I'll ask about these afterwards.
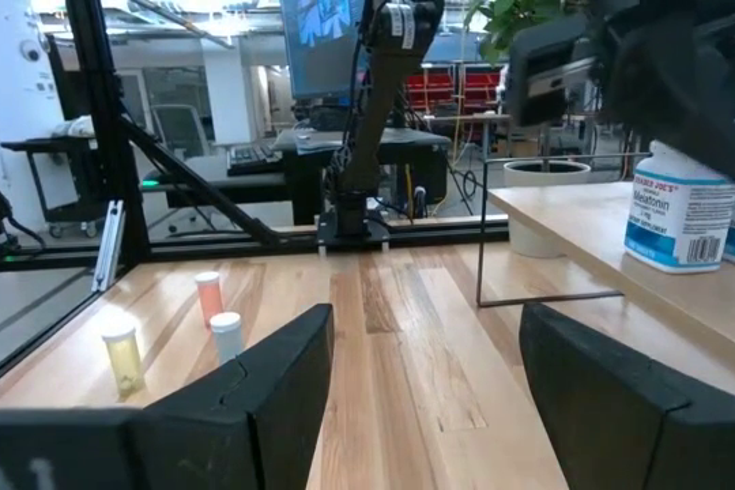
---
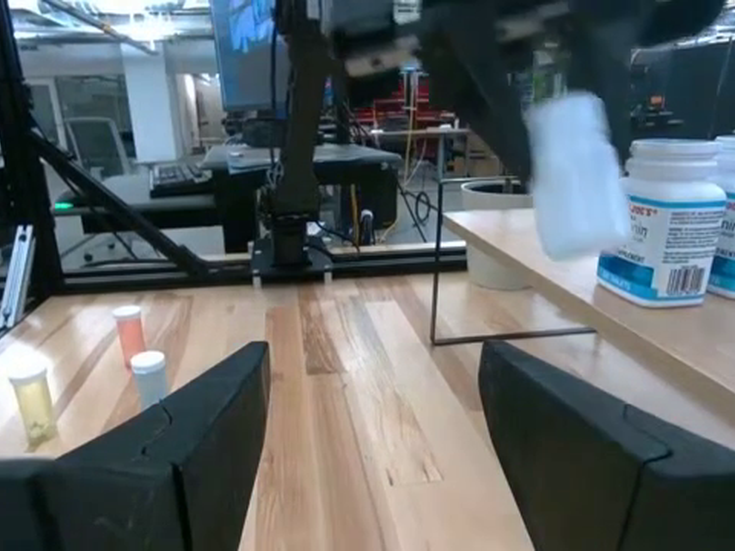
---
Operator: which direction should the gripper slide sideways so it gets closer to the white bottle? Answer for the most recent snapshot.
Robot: right
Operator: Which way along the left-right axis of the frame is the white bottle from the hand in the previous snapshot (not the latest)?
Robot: right
